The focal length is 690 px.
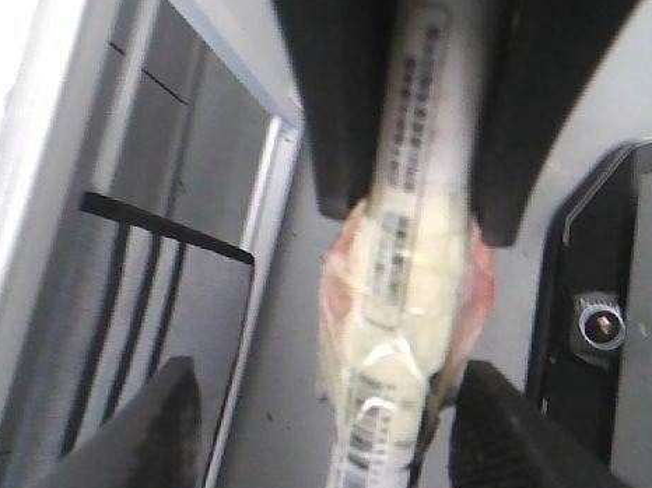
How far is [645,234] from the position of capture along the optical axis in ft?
2.603

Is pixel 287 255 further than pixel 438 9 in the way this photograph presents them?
Yes

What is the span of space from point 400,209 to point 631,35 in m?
1.102

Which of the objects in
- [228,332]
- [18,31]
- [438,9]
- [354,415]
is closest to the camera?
[438,9]

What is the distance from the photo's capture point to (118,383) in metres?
0.437

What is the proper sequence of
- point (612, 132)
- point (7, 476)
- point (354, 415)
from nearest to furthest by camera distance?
point (354, 415), point (7, 476), point (612, 132)

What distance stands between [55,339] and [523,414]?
0.328 m

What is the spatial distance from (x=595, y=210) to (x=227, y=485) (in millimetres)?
664

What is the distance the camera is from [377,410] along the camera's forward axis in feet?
0.338

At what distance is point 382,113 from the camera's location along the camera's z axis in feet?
0.288

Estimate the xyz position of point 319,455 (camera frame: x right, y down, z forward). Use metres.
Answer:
(-0.009, 0.313, 1.043)

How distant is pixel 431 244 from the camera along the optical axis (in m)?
0.091

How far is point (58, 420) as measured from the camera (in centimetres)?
38.9

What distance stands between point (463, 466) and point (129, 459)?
5.4cm

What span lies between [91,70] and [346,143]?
266 mm

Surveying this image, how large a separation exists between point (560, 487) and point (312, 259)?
3.322 ft

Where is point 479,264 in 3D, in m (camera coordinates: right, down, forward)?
(0.022, 0.003, 0.099)

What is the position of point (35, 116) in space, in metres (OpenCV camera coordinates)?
(-0.115, -0.050, 0.273)

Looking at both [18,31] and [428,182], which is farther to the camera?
[18,31]

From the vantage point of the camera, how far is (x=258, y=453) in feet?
3.477

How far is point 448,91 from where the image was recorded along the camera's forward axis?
0.268 ft

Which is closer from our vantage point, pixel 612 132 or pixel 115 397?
pixel 115 397

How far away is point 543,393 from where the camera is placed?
2.942 ft
